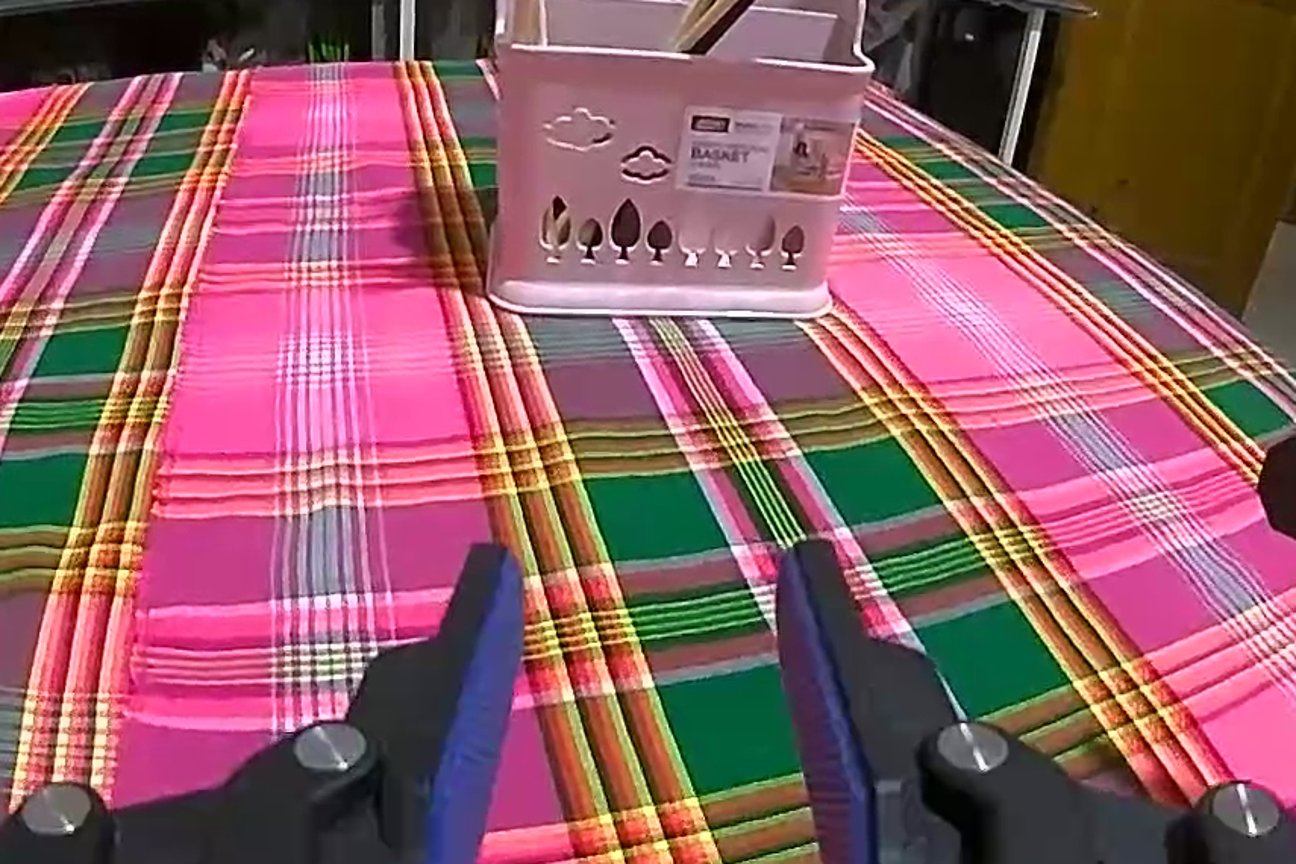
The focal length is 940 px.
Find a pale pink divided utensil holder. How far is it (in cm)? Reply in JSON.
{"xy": [661, 179], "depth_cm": 35.8}
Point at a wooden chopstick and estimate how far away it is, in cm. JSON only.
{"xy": [720, 21], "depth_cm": 32.7}
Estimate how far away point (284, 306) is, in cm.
35.9
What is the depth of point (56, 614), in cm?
21.0
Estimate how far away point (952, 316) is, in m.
0.407
